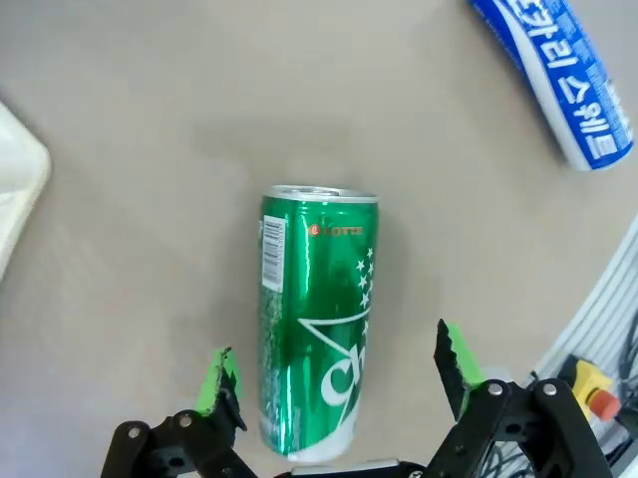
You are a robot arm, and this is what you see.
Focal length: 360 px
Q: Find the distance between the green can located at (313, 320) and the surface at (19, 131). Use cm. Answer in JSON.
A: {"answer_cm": 19.2}
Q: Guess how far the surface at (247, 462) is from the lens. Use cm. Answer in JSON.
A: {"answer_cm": 21.6}
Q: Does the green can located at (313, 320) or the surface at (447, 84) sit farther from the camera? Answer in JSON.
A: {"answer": "surface at (447, 84)"}
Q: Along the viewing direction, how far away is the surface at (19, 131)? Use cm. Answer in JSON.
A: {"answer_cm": 14.5}
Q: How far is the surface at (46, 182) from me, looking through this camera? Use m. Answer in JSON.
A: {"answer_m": 0.158}
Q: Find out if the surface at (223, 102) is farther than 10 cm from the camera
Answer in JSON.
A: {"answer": true}
